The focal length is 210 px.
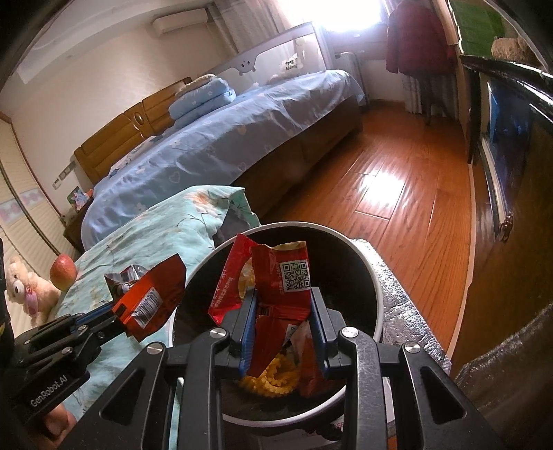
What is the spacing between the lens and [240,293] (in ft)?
0.413

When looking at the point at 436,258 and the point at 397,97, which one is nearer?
the point at 436,258

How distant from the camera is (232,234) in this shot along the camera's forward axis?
0.446 m

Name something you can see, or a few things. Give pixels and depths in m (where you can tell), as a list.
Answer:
- plush toy [24,287]
- orange wrapper [151,297]: 0.122 m
- red apple [63,276]
- QR code [296,276]: 0.107 m

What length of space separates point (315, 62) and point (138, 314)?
1.799 meters

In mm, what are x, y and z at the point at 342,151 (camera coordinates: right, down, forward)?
(389, -549, 1234)

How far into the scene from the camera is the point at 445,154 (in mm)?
929

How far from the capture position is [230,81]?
1777 millimetres

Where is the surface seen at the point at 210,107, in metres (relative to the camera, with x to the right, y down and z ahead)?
(-0.545, -1.013, 1.376)

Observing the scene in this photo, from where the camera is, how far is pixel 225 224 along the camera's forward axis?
421mm

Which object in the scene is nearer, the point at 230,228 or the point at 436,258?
the point at 230,228

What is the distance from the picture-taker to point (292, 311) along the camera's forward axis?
0.104m

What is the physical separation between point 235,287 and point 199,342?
6.0cm

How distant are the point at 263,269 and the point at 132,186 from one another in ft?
2.009

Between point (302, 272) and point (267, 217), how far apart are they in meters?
0.894

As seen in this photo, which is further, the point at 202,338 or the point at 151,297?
the point at 151,297

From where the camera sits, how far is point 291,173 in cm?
97.3

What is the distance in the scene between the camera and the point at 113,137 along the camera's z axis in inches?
63.03
